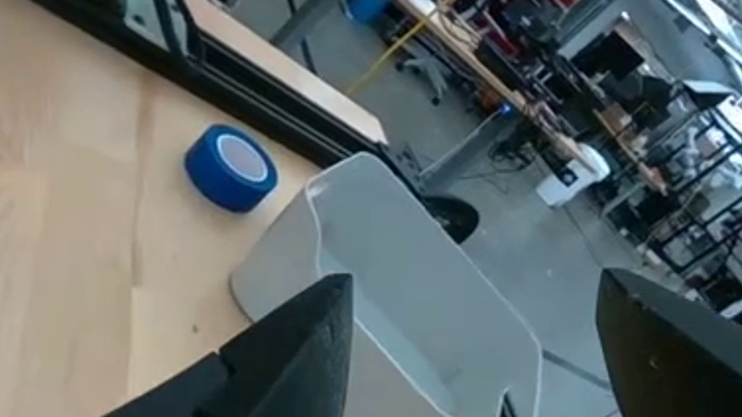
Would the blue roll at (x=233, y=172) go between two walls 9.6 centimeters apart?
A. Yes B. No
A

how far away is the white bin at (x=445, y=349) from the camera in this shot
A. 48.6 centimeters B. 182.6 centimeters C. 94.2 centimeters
A

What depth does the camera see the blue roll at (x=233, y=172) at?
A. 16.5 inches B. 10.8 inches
A

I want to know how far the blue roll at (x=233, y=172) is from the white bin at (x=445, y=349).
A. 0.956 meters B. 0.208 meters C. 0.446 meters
B

